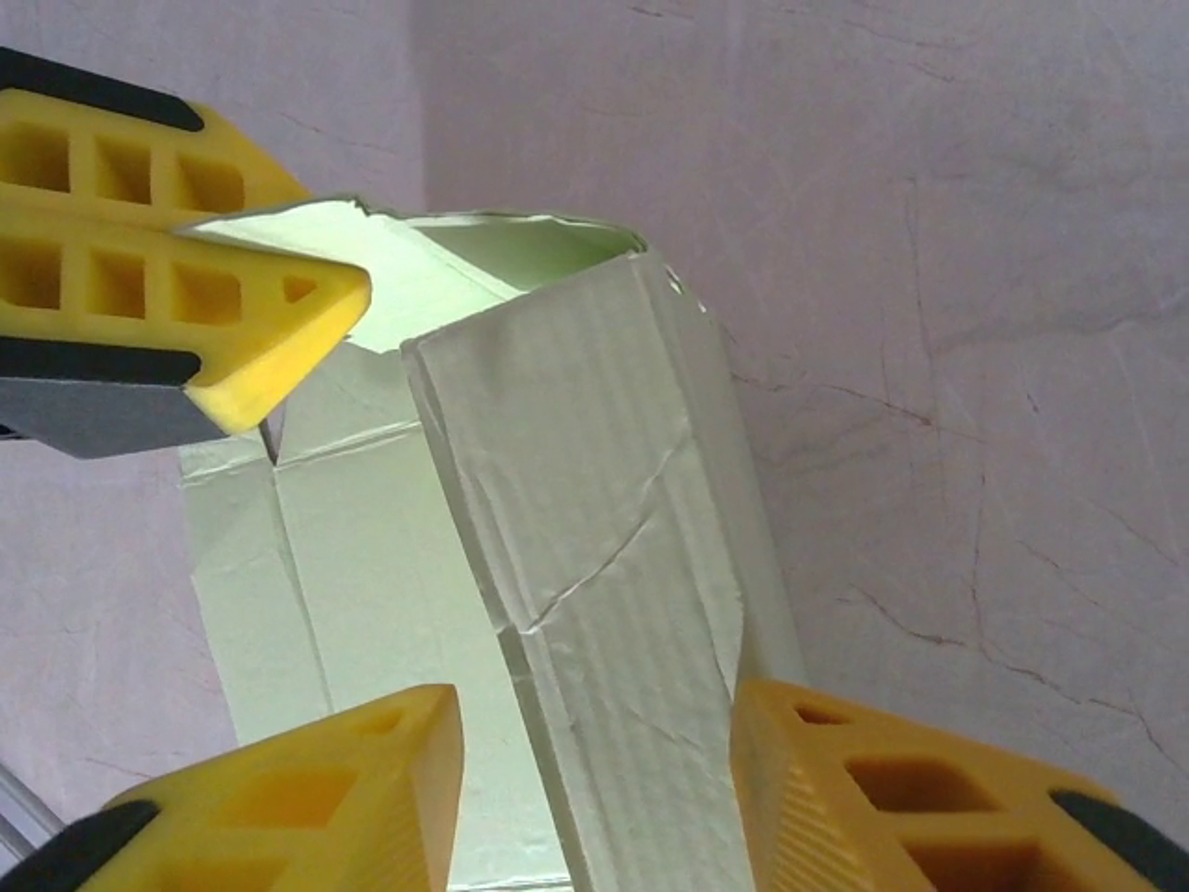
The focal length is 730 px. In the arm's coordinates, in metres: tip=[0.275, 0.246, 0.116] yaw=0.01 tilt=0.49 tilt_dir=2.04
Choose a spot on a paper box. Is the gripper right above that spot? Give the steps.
Paper box: at (595, 539)
Spot straight below the gripper: (613, 696)
Gap right in the picture ~ -0.003 m
Gap up in the picture ~ 0.022 m
Picture right, in the arm's axes = (cos(yaw), sin(yaw)) = (cos(0.01), sin(0.01)) = (1.000, 0.010)
Picture up, in the arm's axes = (-sin(yaw), cos(yaw)) = (-0.010, 1.000)
Move = gap right * picture right + gap up * picture up = -0.003 * (1.000, 0.010) + 0.022 * (-0.010, 1.000) = (-0.003, 0.022) m
New position = tip + move = (0.275, 0.246) + (-0.003, 0.022) = (0.272, 0.268) m
Length of the move = sqrt((-0.003)**2 + 0.022**2) = 0.022 m
Lined up (within 0.02 m)? 0.022 >= 0.02, so no
